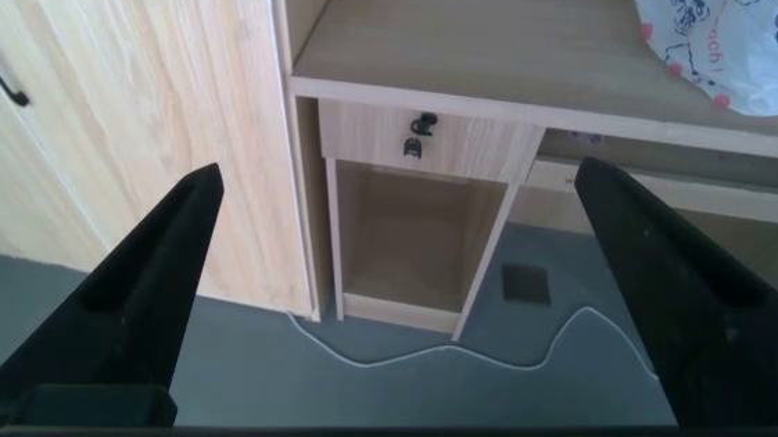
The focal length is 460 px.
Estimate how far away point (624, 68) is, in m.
0.583
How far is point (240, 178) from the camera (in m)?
0.709
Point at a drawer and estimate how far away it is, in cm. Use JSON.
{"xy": [476, 147], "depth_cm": 60.2}
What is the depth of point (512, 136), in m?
0.579
